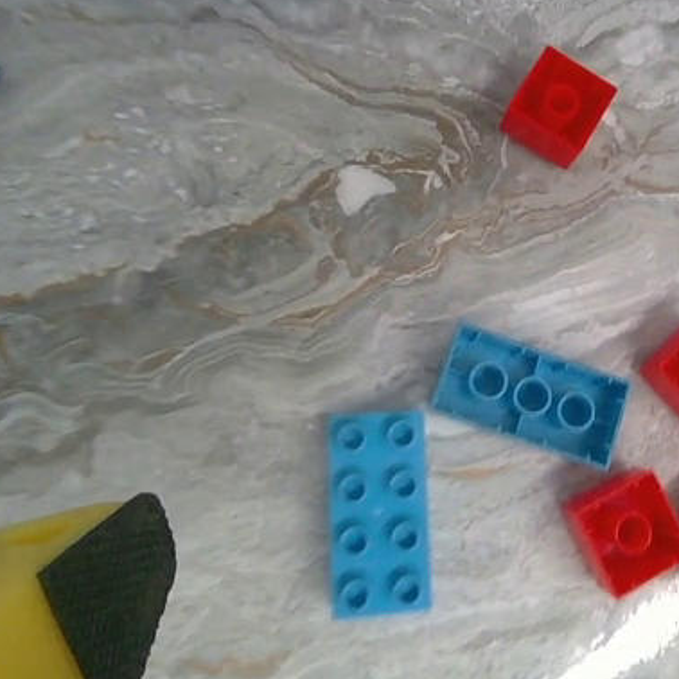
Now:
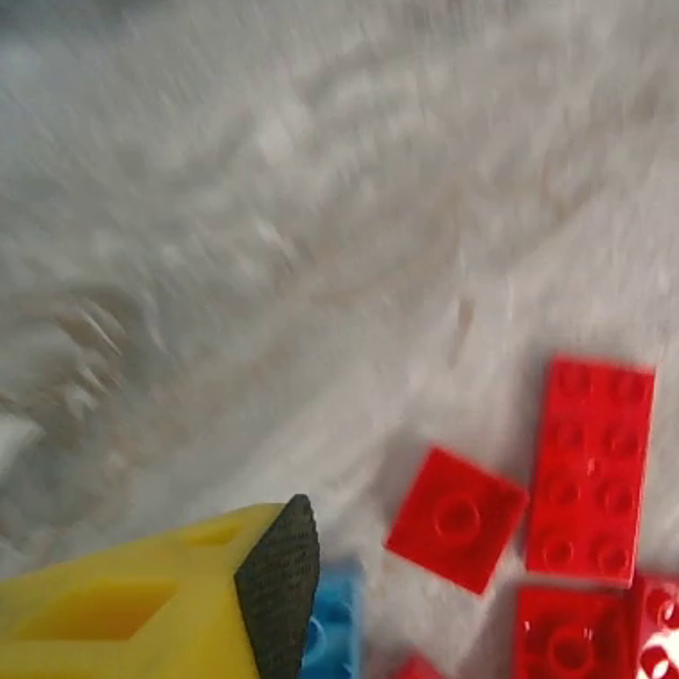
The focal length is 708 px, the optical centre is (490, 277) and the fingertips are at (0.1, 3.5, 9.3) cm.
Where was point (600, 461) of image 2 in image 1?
out of view
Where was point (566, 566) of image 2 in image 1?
out of view
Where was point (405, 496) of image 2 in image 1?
[661, 344]
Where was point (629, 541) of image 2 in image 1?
out of view
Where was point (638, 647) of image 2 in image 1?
out of view
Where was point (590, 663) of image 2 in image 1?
out of view
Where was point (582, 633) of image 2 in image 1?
out of view
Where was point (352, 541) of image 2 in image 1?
[604, 368]
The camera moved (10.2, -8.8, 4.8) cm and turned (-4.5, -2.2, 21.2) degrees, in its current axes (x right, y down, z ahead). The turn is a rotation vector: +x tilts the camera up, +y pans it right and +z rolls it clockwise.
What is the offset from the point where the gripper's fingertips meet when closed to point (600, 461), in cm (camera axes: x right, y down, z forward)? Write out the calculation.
Same point in image 1: out of view, so can't triangulate
Depth by eye ≈ 20.8 cm
Right of the camera = (x - centre x) × depth / focal length = (600 - 490) × 20.8 / 708 = 3.2 cm
Down from the camera = (y - centre y) × depth / focal length = (461 - 277) × 20.8 / 708 = 5.4 cm
From the fingertips = (right, down, depth) - fingertips = (3.2, 5.4, 20.8) - (0.1, 3.5, 9.3) = (3.1, 1.9, 11.5) cm
Is that point where the fingertips would close? no
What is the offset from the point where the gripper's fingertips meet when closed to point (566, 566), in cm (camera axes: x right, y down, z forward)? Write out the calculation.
Same point in image 1: out of view, so can't triangulate
Depth by eye ≈ 20.2 cm
Right of the camera = (x - centre x) × depth / focal length = (566 - 490) × 20.2 / 708 = 2.2 cm
Down from the camera = (y - centre y) × depth / focal length = (566 - 277) × 20.2 / 708 = 8.2 cm
From the fingertips = (right, down, depth) - fingertips = (2.2, 8.2, 20.2) - (0.1, 3.5, 9.3) = (2.1, 4.7, 10.9) cm
Is that point where the fingertips would close? no
